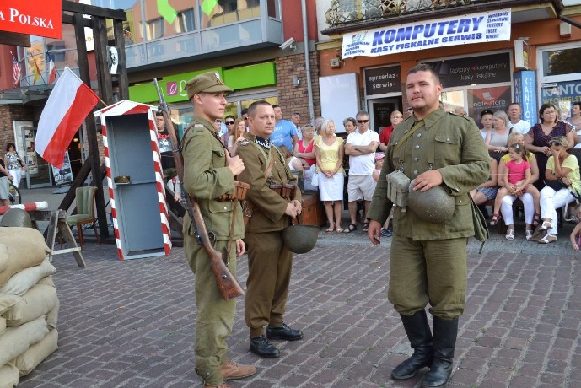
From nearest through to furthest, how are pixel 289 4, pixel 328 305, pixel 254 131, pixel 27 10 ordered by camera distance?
pixel 254 131 → pixel 328 305 → pixel 27 10 → pixel 289 4

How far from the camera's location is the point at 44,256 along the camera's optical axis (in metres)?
5.03

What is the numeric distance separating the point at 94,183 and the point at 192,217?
24.1 ft

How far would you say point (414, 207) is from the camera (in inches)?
144

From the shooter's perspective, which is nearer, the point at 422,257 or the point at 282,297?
the point at 422,257

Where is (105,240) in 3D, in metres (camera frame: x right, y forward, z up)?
(-3.25, 10.55, -0.82)

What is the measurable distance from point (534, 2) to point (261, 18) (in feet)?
23.0

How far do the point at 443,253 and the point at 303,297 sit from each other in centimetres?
259

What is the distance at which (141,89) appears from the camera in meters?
19.9

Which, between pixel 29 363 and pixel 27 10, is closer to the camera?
pixel 29 363

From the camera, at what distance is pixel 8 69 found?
2370cm

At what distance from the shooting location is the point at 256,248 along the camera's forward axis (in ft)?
14.7

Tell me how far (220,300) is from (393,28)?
1188cm

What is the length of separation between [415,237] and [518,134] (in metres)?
5.59

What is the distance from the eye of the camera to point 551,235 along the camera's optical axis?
803cm

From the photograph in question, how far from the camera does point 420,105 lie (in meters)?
3.82

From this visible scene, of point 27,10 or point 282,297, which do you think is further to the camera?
point 27,10

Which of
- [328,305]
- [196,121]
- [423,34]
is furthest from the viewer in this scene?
[423,34]

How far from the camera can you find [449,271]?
3737mm

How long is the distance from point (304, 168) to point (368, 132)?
51.8 inches

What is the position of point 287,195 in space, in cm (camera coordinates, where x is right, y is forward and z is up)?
(-2, 465, -1)

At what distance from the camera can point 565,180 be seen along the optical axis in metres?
8.24

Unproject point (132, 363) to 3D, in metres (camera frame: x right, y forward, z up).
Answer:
(-1.20, 4.53, -1.29)
